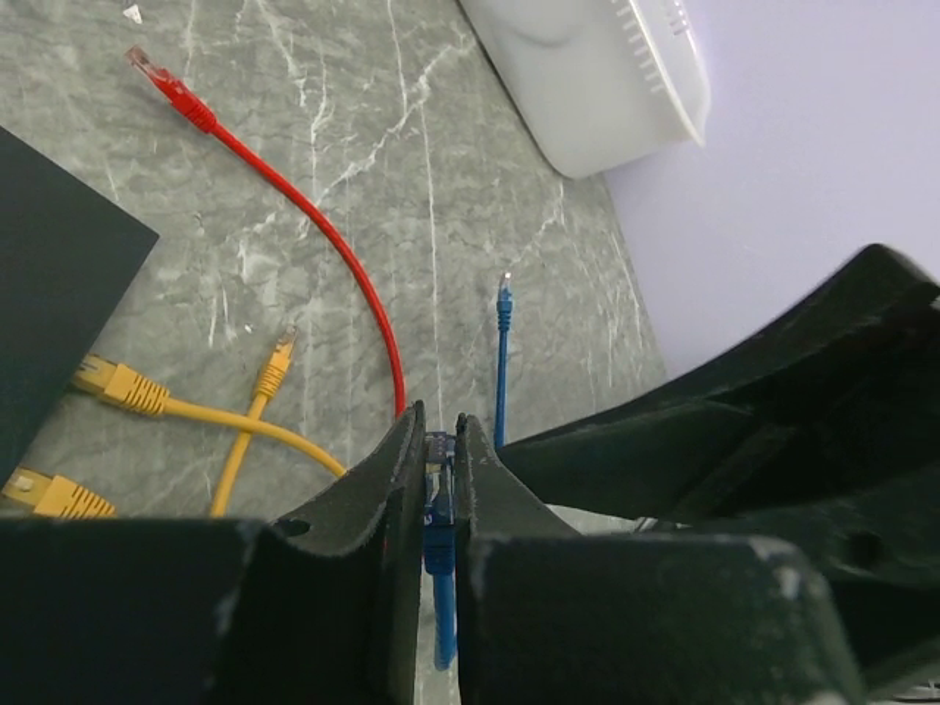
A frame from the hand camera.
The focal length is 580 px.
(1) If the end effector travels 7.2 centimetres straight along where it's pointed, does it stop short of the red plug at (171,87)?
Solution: yes
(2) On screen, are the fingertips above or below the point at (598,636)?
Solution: above
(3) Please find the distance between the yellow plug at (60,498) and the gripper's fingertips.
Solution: 14 centimetres
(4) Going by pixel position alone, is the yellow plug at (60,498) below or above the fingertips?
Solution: below
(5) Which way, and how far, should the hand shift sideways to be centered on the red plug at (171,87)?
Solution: 13 centimetres to the left
